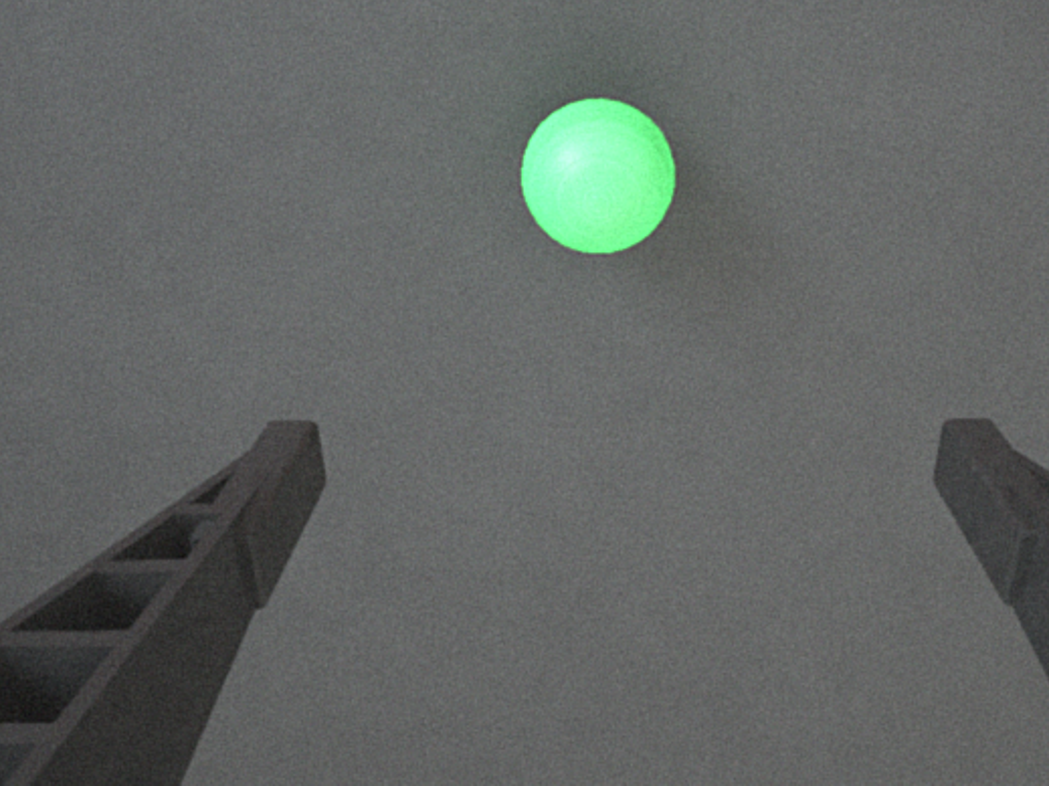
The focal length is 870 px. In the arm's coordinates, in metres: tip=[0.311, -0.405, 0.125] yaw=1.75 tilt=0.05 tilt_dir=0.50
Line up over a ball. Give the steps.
Ball: at (599, 176)
Going straight down, the gripper lands at: (614, 212)
Offset right in the picture ≈ -0.004 m
Offset up in the picture ≈ 0.010 m
Picture right, in the arm's axes = (cos(yaw), sin(yaw)) = (cos(1.75), sin(1.75)) = (-0.178, 0.984)
Picture up, in the arm's axes = (-sin(yaw), cos(yaw)) = (-0.984, -0.178)
Move = offset right × picture right + offset up × picture up = -0.004 × (-0.178, 0.984) + 0.010 × (-0.984, -0.178) = (-0.009, -0.006) m
Goal = tip + move = (0.311, -0.405) + (-0.009, -0.006) = (0.302, -0.411) m
Length of the move = √((-0.009)² + (-0.006)²) = 0.011 m
Lined up to begin with (within 0.02 m)? 0.011 < 0.02, so yes
